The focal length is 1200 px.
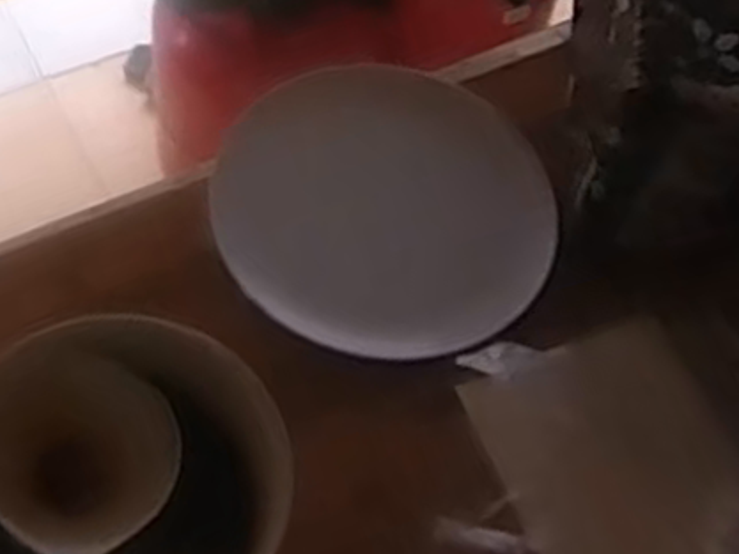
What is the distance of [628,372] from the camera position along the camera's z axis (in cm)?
73.5

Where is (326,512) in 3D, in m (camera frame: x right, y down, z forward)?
(-0.025, 0.131, 0.692)

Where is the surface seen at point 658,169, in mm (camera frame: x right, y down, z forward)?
(163, -63, 693)

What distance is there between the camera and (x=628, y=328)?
74.7cm

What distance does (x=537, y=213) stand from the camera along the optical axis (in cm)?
78.1

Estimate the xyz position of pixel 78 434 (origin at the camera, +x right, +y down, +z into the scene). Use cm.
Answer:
(-15.0, 8.0, 61.6)

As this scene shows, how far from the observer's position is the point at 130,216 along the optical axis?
29.59 inches

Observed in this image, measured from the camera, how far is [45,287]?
0.733 meters

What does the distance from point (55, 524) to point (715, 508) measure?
1.171 feet

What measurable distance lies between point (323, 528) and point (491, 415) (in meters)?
0.117

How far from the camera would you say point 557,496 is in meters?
0.693

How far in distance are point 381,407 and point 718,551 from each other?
0.197 meters

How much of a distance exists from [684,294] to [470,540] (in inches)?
8.13

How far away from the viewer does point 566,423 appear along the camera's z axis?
716 mm

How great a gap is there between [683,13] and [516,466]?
0.896 feet

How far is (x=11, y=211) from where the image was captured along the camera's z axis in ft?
5.591

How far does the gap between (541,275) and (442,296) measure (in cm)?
6.7

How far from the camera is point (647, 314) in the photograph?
0.752 meters
